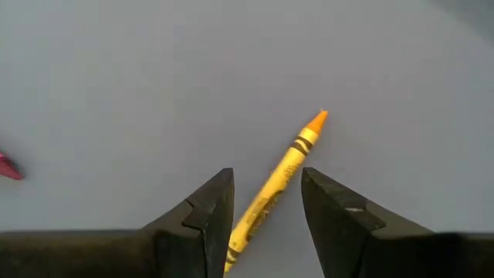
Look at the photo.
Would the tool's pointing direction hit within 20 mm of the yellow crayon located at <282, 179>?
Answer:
yes
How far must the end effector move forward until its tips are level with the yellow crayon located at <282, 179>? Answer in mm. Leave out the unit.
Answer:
8
